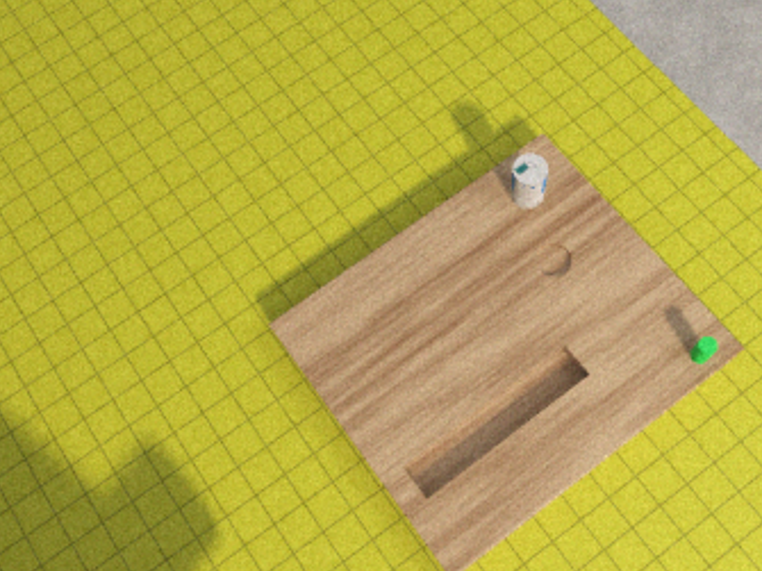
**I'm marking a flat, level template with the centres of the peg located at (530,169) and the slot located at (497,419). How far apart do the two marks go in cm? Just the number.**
13

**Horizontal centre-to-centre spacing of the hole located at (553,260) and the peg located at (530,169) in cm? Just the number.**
4

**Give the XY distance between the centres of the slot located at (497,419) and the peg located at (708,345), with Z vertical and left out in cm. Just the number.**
11

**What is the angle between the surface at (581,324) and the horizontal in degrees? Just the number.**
0

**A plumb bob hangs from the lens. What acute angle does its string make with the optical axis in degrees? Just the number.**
22

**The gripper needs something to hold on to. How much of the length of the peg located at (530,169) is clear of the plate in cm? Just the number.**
3

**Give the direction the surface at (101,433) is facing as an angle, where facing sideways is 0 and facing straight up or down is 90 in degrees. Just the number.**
90

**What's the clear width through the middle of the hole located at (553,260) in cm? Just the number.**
2

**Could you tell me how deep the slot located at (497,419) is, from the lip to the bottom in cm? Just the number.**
1

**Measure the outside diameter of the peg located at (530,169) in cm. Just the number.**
2

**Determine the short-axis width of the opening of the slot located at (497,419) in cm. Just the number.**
2

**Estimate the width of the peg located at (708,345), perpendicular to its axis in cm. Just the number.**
1

